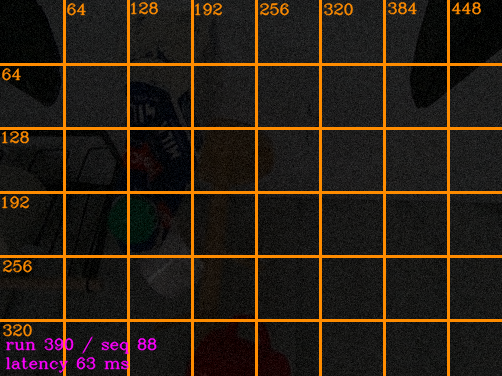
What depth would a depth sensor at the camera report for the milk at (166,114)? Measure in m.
0.325
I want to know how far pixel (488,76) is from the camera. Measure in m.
0.420
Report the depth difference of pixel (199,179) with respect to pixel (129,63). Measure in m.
0.262
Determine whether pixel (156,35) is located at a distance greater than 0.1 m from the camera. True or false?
True.
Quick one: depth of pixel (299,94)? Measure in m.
0.461
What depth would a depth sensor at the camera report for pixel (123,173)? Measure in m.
0.293
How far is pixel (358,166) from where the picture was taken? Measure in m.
0.565
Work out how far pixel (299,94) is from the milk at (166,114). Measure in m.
0.184
